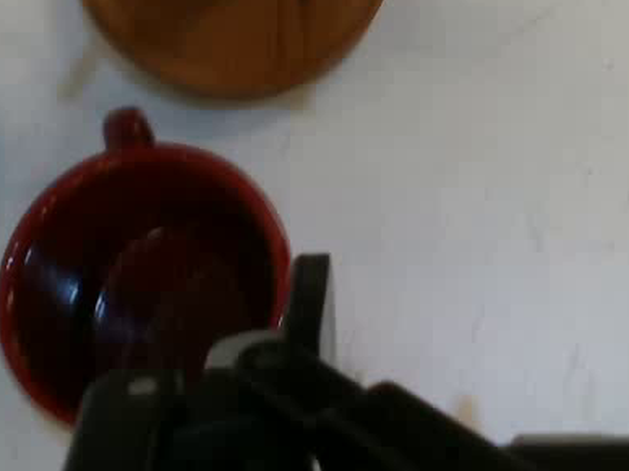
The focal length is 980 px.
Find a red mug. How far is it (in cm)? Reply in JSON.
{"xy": [149, 256], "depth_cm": 41.5}
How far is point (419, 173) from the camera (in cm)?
42.9
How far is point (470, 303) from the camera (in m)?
0.412
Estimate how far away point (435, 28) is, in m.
0.449
